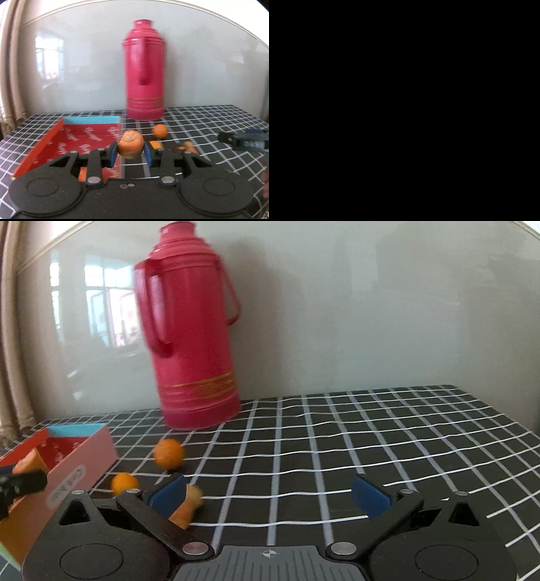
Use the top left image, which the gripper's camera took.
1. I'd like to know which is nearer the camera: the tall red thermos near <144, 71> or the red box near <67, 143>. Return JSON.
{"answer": "red box"}
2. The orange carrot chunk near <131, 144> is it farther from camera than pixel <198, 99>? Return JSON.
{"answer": false}
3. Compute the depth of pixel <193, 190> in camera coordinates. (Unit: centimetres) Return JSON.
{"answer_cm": 4.8}
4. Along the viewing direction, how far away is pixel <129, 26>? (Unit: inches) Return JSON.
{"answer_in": 17.7}
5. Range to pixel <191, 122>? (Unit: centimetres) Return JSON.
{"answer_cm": 39.8}
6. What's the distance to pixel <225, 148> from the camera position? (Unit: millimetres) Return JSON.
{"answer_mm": 248}
